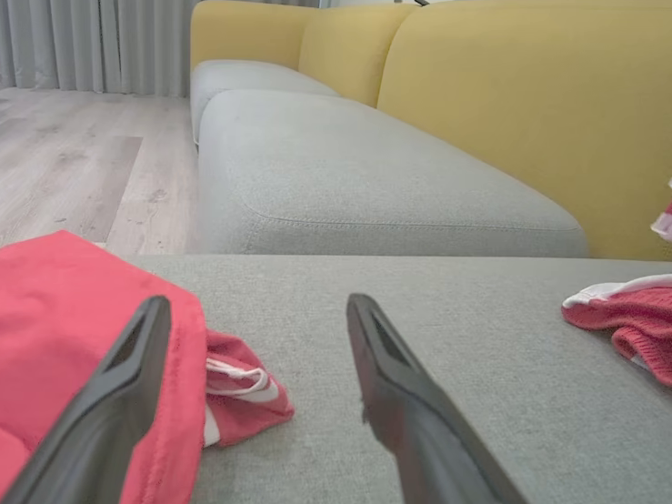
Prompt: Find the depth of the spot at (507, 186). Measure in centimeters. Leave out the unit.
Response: 80.3

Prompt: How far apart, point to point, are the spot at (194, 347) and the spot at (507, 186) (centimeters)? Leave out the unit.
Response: 72.6

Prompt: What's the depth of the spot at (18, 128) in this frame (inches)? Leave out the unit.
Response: 76.6

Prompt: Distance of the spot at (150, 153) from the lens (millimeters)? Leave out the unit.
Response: 1878

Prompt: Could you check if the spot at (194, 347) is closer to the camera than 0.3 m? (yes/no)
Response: Yes.

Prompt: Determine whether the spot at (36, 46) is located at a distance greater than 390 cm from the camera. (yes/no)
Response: No.

